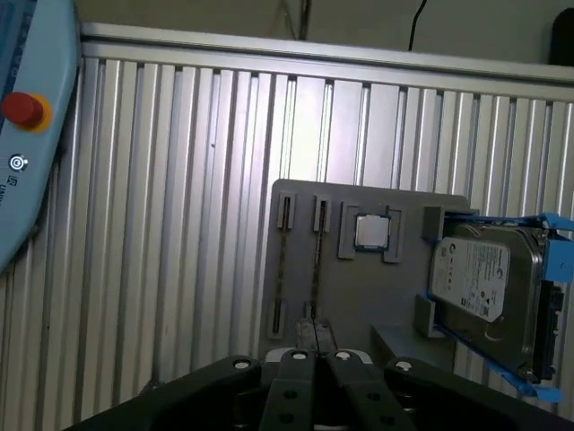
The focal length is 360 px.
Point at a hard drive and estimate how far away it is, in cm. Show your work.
Location: (484, 286)
Endpoints: (489, 357), (504, 222)
Apparent span = sqrt((504 - 489)**2 + (357 - 222)**2) = 136 px
Actual span ~ 10.1 cm
Depth = focal length * actual span / apparent span = 360 * 10.1 / 136 = 26.7 cm
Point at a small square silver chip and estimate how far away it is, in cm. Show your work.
Location: (371, 233)
Endpoints: (370, 250), (373, 215)
Apparent span = sqrt((373 - 370)**2 + (250 - 215)**2) = 35 px
Actual span ~ 3.5 cm
Depth = focal length * actual span / apparent span = 360 * 3.5 / 35 = 36.0 cm
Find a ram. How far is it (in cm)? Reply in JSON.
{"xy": [316, 261], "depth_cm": 36.4}
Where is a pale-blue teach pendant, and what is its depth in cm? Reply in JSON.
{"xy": [22, 162], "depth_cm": 33.3}
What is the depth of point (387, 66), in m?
0.372
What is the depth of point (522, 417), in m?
0.077
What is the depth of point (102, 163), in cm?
36.7
